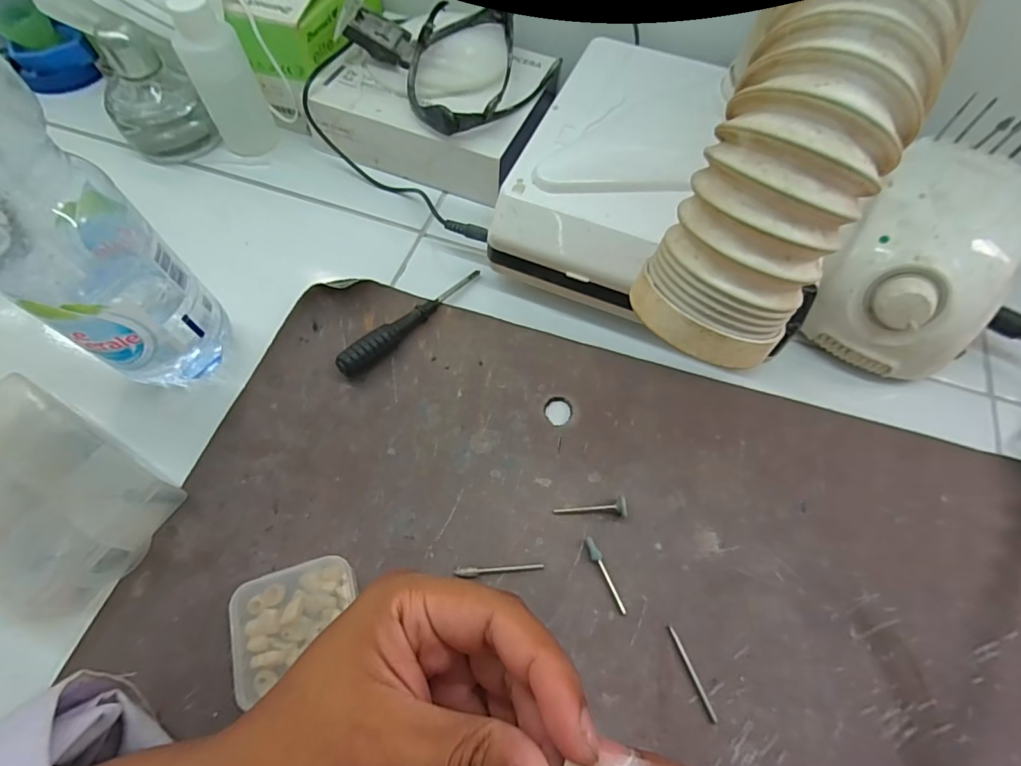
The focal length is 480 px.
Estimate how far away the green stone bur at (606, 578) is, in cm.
25.5
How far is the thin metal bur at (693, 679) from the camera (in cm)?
23.6
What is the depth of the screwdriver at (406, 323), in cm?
31.9
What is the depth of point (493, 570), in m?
0.253
